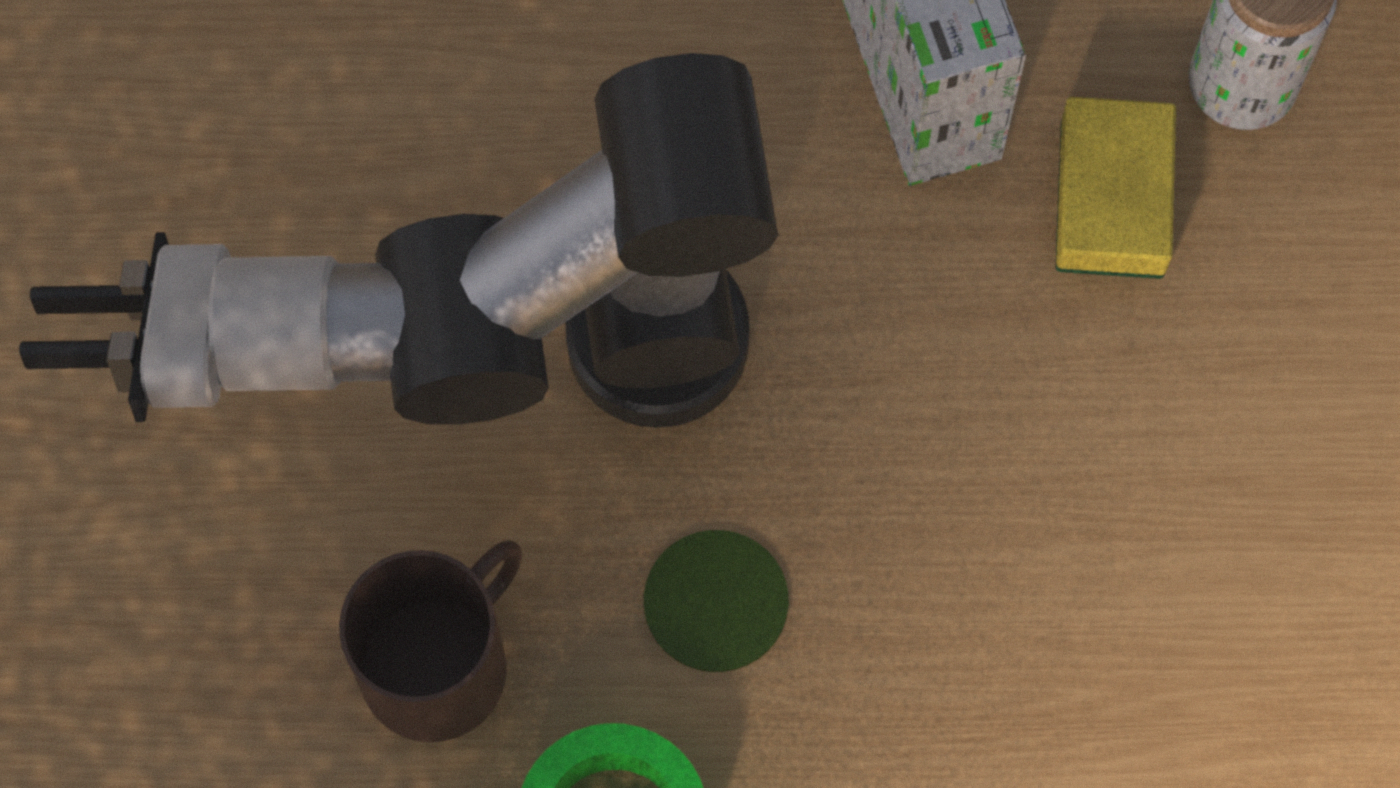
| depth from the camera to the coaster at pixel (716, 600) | 188 cm |
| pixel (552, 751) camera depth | 180 cm |
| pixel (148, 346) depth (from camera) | 171 cm |
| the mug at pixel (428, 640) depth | 187 cm |
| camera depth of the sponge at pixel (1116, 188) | 193 cm |
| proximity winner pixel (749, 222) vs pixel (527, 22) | pixel (749, 222) |
